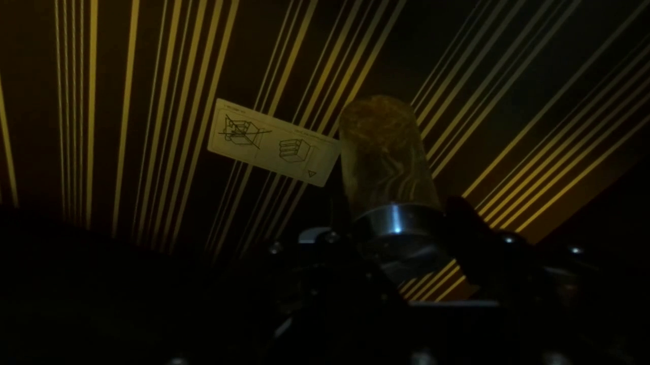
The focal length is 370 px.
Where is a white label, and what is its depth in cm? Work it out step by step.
Pixel: (274, 142)
Edge pixels: (211, 124), (334, 165)
Apparent span = √((334 - 211)² + (165 - 124)²) = 130 px
True span ≈ 10.0 cm
Distance from the camera = focal length · true span / apparent span = 370 · 10.0 / 130 = 28.5 cm
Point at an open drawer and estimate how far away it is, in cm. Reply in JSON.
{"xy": [152, 127], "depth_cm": 29.0}
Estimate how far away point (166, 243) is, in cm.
38.1
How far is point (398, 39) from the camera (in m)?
0.235
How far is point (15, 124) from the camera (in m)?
0.296
